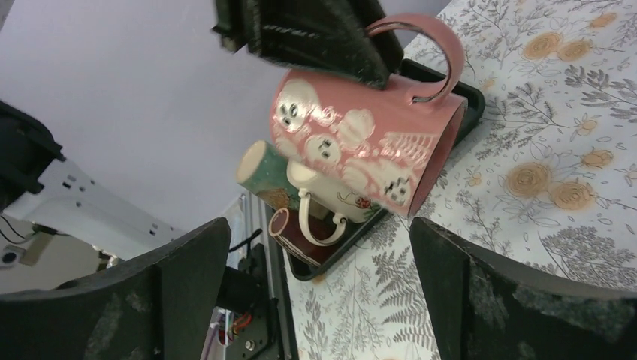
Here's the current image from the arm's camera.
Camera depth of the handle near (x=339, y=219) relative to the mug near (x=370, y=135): farther.
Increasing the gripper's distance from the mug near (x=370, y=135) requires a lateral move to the left.
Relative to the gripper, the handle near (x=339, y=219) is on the right.
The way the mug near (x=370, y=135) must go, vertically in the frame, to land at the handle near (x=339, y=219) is down.
